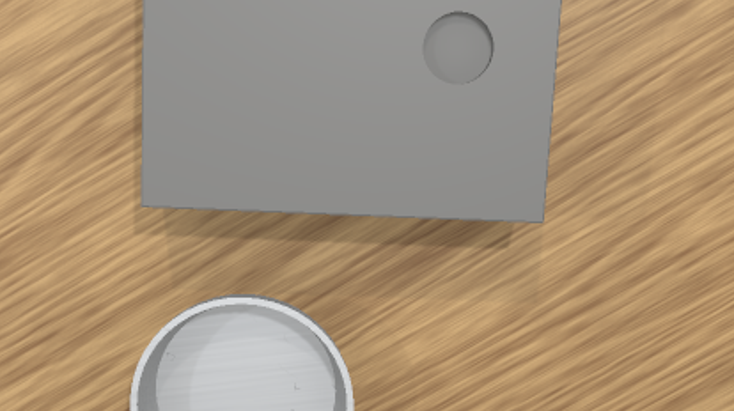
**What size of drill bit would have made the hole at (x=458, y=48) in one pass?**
18 millimeters.

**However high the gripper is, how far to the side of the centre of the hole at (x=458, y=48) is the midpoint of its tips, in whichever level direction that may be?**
74 millimeters.

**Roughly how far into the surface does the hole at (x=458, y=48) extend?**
3 millimeters.

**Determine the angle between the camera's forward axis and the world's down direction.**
7°.

